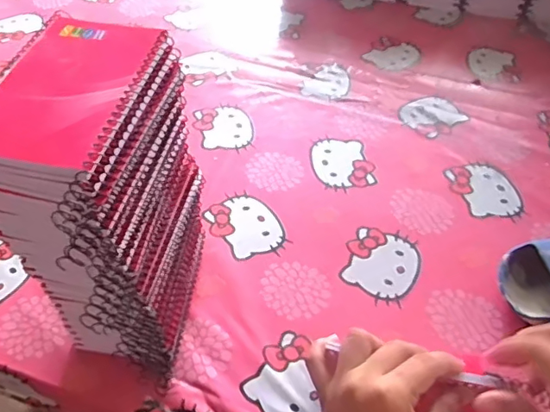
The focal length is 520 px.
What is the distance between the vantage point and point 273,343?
0.48 meters

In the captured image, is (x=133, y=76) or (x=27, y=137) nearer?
(x=27, y=137)

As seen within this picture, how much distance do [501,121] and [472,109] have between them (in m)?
0.04

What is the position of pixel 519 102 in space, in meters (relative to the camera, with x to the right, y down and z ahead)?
(0.329, -0.143, 0.714)

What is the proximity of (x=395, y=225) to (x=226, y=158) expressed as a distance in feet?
0.70

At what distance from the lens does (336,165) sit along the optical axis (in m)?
0.63

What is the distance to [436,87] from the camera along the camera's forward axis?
29.00 inches

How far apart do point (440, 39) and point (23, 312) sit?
2.463 feet

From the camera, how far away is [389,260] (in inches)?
21.55

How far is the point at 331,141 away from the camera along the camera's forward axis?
65.0 cm

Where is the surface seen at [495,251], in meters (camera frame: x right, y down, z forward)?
(0.224, 0.044, 0.550)

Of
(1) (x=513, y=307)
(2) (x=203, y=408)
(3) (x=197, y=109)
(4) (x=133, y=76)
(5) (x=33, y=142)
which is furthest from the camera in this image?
(3) (x=197, y=109)

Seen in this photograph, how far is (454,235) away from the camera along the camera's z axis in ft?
1.87

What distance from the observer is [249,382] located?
46.0 cm

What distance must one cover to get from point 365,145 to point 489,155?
0.15 metres

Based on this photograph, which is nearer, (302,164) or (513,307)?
(513,307)

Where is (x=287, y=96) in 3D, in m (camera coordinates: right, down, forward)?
(0.017, -0.152, 0.710)

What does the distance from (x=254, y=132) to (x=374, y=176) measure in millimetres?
160

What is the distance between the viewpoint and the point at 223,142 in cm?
64.7

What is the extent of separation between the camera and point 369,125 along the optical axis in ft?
2.21

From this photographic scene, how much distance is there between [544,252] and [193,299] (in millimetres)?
337

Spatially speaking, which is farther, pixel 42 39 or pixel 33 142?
pixel 42 39

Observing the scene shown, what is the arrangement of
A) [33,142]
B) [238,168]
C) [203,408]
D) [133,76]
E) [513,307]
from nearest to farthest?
[33,142]
[133,76]
[203,408]
[513,307]
[238,168]
